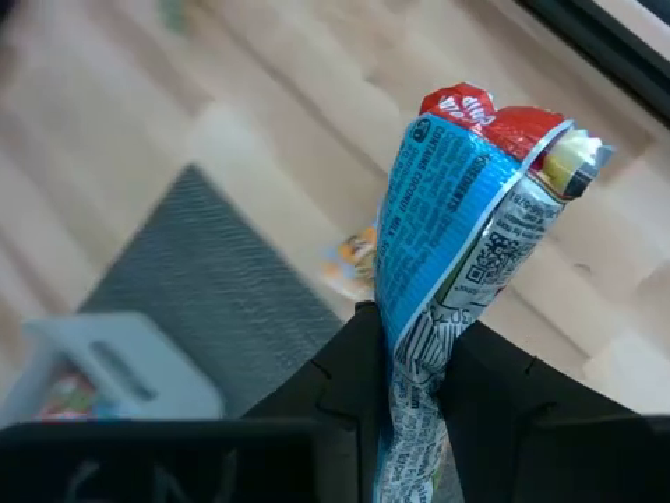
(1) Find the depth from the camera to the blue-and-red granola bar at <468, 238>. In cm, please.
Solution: About 7.1 cm.
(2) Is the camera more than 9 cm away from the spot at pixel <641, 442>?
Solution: No.
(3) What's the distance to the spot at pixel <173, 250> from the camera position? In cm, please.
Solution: About 36.7 cm.
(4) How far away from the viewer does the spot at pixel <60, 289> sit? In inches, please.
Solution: About 16.1 in.
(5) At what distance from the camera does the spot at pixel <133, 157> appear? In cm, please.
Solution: About 37.7 cm.
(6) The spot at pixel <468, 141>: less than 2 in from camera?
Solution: No.
